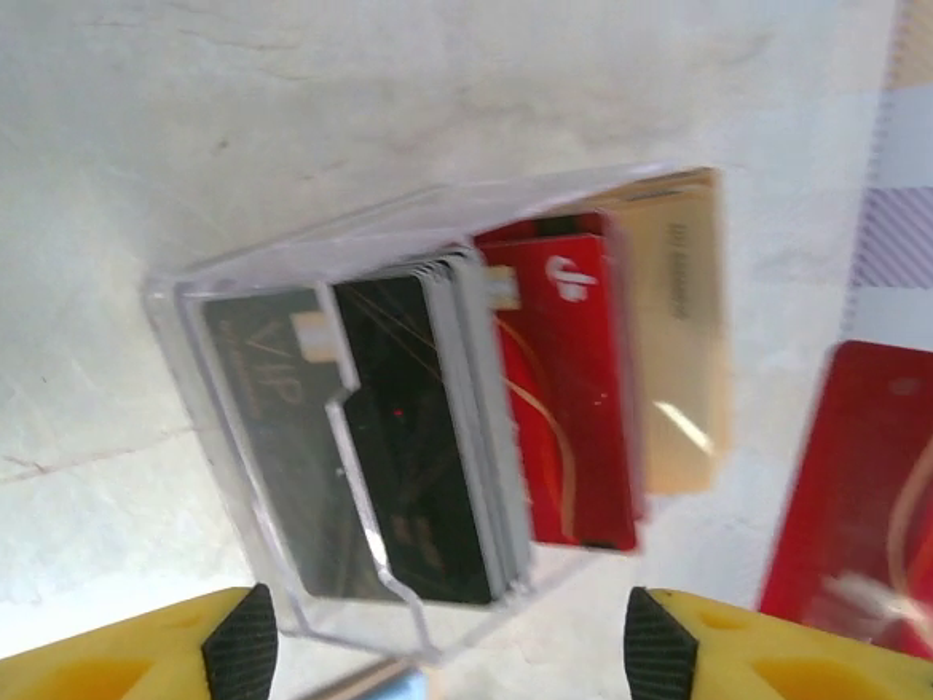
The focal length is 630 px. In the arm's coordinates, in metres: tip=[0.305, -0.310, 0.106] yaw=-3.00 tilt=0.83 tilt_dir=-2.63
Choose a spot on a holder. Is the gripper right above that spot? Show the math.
Holder: at (423, 208)
Where the gripper would land: (192, 485)
Error right in the picture ≈ 0.075 m
Error up in the picture ≈ 0.070 m
Picture right, in the arm's axes = (cos(yaw), sin(yaw)) = (cos(-3.00), sin(-3.00)) = (-0.990, -0.141)
Picture up, in the arm's axes = (-sin(yaw), cos(yaw)) = (0.141, -0.990)
Move = error right × picture right + error up × picture up = 0.075 × (-0.990, -0.141) + 0.070 × (0.141, -0.990) = (-0.064, -0.080) m
New position = tip + move = (0.305, -0.310) + (-0.064, -0.080) = (0.241, -0.390) m
Distance to move = √((-0.064)² + (-0.080)²) = 0.102 m
Lined up (within 0.02 m)? 0.102 ≥ 0.02, so no
